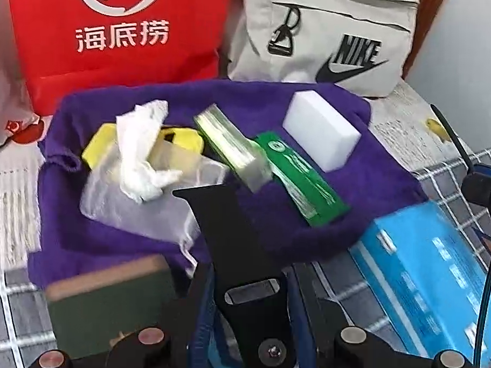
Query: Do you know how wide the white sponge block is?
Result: 0.056 metres
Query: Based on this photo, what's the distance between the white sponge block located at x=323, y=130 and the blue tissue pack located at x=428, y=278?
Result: 0.183 metres
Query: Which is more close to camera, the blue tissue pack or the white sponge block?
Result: the blue tissue pack
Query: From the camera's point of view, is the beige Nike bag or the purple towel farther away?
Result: the beige Nike bag
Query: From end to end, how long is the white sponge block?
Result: 0.089 metres
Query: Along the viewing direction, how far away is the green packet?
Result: 0.326 metres
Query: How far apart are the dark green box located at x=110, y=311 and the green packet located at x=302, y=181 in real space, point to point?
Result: 0.221 metres
